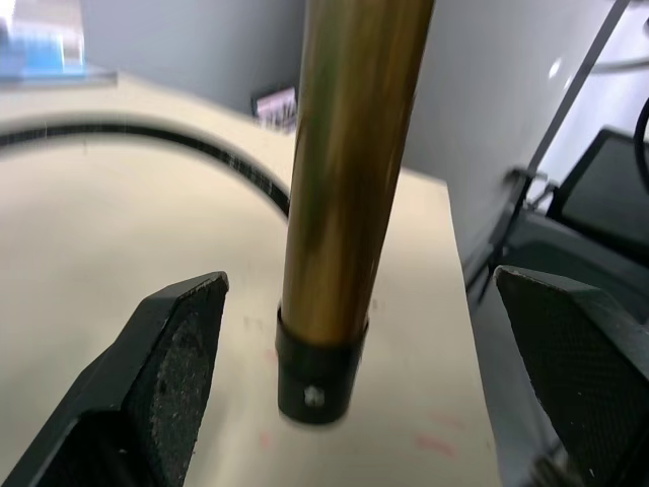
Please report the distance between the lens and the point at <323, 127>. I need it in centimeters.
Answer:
8 cm
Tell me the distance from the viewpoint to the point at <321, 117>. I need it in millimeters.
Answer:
84 mm
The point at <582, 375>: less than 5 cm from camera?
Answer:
no
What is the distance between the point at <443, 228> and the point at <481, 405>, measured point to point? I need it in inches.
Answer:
10 in
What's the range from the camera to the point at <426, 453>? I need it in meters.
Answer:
0.20 m
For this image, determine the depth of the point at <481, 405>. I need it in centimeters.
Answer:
23 cm
